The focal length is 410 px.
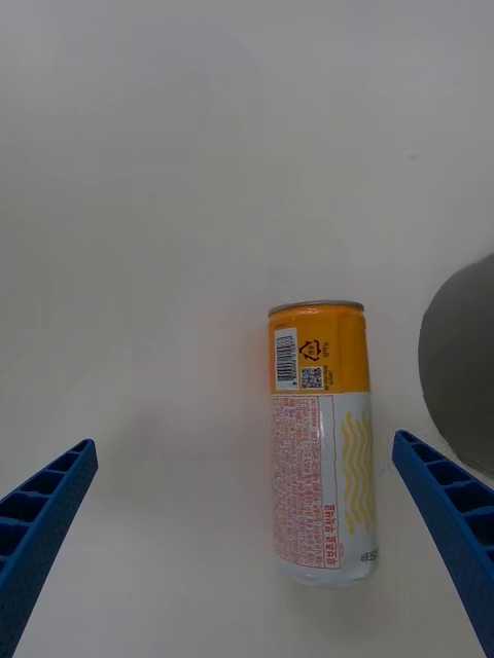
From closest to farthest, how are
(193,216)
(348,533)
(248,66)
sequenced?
(348,533), (193,216), (248,66)

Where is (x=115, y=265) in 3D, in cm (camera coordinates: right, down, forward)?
(-7.3, -3.6, 22.8)

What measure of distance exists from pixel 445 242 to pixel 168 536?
0.262 m

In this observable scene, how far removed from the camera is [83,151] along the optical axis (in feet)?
0.769

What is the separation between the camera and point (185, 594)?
0.210 meters

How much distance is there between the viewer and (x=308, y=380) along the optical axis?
0.193 metres

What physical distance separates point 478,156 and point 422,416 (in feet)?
0.674

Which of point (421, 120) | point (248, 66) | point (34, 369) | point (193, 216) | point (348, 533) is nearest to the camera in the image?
point (348, 533)

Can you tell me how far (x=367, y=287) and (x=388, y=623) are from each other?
0.662ft

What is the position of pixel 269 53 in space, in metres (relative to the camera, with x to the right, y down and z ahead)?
(0.016, -0.191, 0.276)

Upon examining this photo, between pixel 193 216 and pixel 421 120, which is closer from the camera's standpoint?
pixel 193 216

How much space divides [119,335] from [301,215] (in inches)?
5.37

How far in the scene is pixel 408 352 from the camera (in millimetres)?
264

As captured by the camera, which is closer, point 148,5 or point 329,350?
point 329,350

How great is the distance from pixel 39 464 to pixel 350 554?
15.7 centimetres

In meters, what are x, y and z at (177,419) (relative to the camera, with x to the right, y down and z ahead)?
(-0.037, 0.050, 0.223)

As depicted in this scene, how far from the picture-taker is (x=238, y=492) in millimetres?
224

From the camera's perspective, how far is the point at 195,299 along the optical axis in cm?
23.6

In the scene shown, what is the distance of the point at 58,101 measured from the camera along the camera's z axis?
23.6cm

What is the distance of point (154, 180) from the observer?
0.793ft

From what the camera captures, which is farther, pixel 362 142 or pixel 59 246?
pixel 362 142

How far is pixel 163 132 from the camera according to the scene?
0.248 m

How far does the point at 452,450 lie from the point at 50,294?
263 mm
